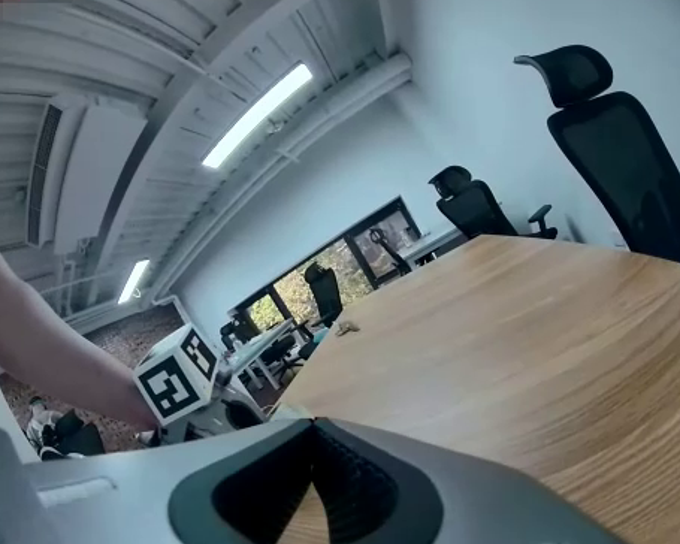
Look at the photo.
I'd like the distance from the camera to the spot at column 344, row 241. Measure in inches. The spot at column 344, row 241 sits about 131.6 inches away.
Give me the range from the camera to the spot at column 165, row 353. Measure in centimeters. 16.0 centimeters from the camera.
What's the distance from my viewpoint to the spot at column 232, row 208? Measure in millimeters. It's roughly 2797 millimeters from the lens.
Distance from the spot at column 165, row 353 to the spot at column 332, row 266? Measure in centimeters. That's roughly 330.7 centimeters.
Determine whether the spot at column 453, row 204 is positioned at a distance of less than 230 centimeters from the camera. Yes
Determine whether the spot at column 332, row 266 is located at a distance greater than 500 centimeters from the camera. No
